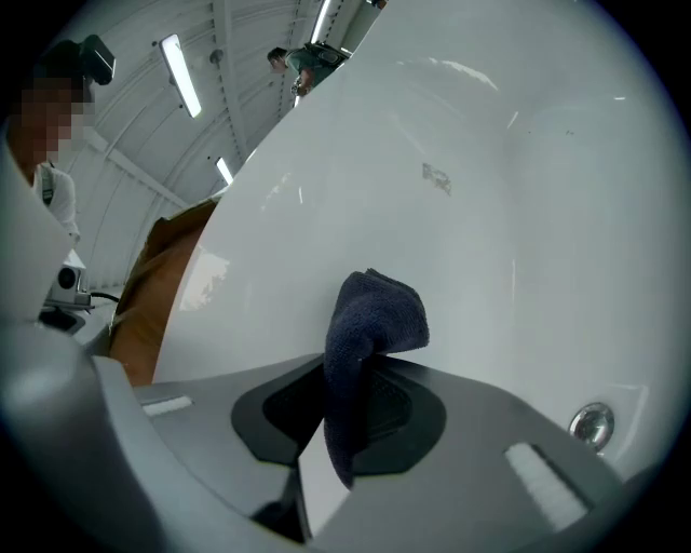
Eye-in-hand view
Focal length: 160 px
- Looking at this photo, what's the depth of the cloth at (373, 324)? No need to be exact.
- 8 centimetres
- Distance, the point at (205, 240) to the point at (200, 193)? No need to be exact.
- 435 centimetres
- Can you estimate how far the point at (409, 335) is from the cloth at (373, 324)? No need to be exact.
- 2 centimetres
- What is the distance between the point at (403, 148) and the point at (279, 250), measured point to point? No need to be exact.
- 25 centimetres
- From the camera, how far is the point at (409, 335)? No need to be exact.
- 8 centimetres
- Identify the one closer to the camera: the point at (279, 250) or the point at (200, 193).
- the point at (279, 250)
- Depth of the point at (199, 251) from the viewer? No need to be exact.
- 13 centimetres
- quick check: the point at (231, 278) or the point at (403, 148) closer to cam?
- the point at (231, 278)
